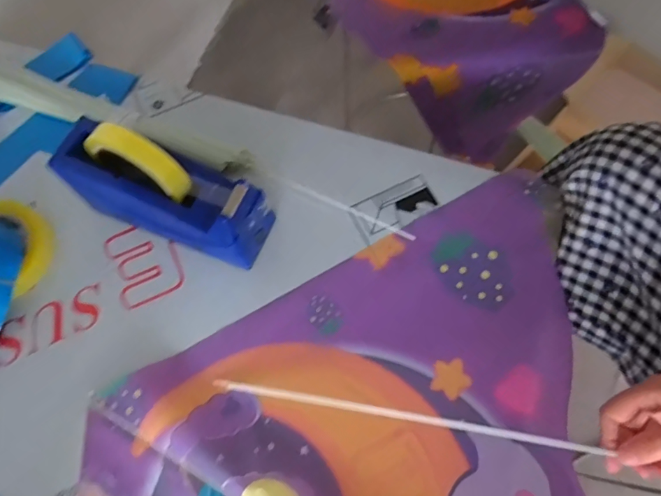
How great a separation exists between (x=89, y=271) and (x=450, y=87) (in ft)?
1.734

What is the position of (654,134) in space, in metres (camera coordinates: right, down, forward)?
(0.300, -0.105, 0.432)

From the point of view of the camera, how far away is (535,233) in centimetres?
50.4

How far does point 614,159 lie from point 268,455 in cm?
42.2

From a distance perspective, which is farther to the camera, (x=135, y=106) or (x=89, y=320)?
(x=135, y=106)

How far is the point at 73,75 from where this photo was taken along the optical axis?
60.9cm

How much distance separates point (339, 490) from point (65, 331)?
31.8 centimetres

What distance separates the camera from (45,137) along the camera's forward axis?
0.587 meters

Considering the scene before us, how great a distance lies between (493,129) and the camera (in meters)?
0.758

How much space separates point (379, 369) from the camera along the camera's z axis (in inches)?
17.73

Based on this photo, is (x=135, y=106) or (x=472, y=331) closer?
(x=472, y=331)

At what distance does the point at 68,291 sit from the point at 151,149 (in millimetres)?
199

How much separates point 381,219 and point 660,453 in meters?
0.311

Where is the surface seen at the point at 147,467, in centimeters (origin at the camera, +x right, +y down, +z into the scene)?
(-16.7, 20.0, 42.6)

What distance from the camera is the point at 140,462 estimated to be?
42.7 cm

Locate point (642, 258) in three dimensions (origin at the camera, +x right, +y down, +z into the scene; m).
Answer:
(0.282, 0.010, 0.422)

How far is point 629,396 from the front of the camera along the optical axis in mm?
371

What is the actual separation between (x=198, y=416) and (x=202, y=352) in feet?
0.194

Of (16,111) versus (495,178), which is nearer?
(495,178)

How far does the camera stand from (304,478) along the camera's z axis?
414mm

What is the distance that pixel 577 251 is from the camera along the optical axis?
472mm

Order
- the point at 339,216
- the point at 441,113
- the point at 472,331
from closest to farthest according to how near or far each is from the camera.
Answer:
the point at 472,331, the point at 339,216, the point at 441,113

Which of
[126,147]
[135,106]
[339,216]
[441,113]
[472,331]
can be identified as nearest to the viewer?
[126,147]
